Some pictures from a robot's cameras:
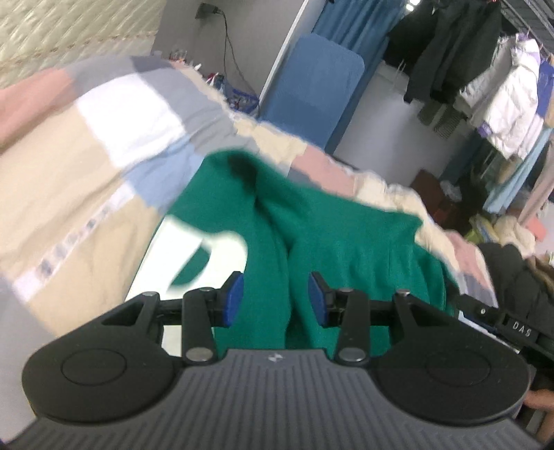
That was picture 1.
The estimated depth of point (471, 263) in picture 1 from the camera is 26.4 in.
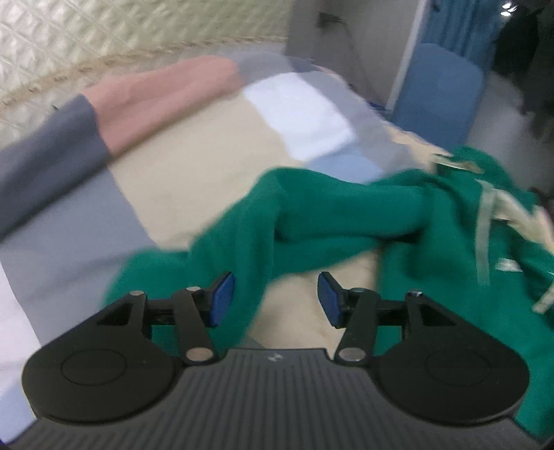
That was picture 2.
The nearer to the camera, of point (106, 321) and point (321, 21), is point (106, 321).
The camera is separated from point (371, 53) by 40.3 in.
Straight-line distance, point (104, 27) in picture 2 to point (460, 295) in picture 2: 32.4 in.
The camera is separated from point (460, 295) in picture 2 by 10.7 in.
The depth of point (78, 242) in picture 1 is 10.7 in.
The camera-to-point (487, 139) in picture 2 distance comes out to 65.9 in.
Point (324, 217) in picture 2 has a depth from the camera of 11.7 in.
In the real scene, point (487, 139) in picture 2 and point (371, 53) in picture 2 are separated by 59.8 in, point to point.
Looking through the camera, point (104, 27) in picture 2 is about 14.4 in away.
